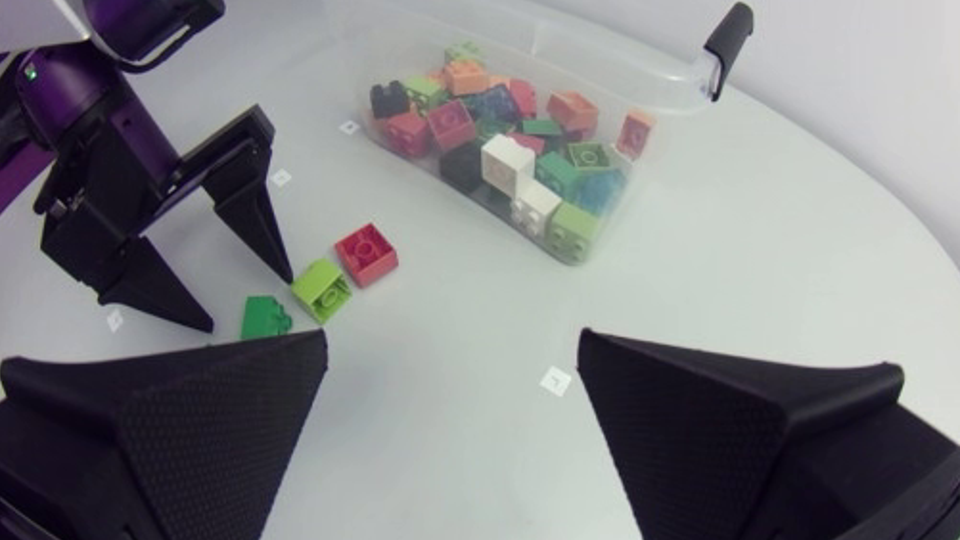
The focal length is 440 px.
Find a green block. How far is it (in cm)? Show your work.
Pixel: (319, 288)
Edge pixels: (303, 307), (340, 270)
Span in pixels = √((340 − 303)² + (307 − 270)²) = 52 px
True span ≈ 3.3 cm
Depth = focal length × true span / span in pixels = 440 × 3.3 / 52 = 27.9 cm
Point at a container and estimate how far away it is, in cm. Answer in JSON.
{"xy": [489, 8], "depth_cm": 17.8}
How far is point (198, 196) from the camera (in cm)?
35.7
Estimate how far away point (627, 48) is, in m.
0.31
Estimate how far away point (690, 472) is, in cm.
5.6
